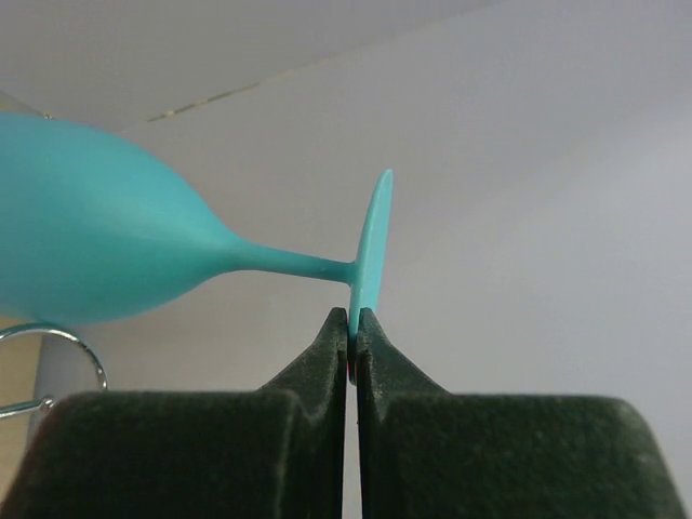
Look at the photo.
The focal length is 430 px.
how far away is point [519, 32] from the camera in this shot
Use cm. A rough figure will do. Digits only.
42
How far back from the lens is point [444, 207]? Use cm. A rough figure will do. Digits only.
40
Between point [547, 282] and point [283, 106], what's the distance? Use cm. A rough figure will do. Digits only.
35
